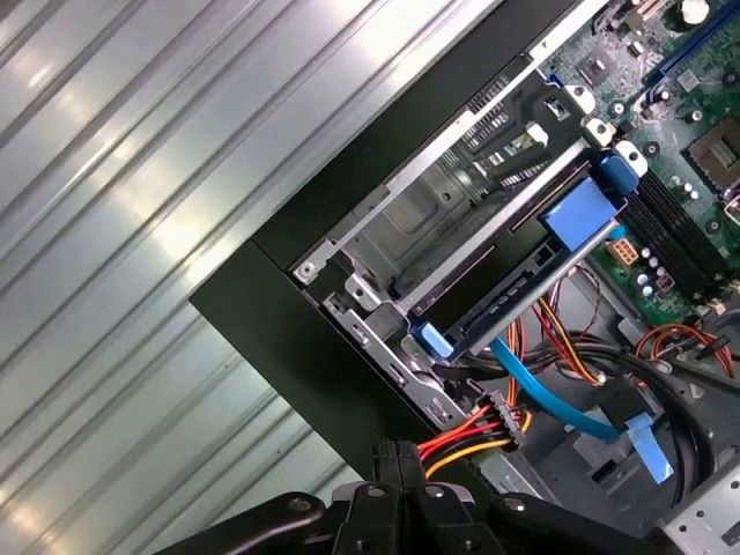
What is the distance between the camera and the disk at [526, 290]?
approx. 8.2 inches
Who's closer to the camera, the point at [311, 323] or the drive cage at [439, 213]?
the point at [311, 323]
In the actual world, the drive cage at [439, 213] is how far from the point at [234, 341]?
approx. 8.4 inches
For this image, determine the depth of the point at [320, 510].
approx. 4.1 inches
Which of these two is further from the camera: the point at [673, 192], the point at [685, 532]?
the point at [673, 192]
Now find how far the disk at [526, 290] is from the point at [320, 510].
approx. 5.6 inches
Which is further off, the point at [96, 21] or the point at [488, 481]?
the point at [96, 21]
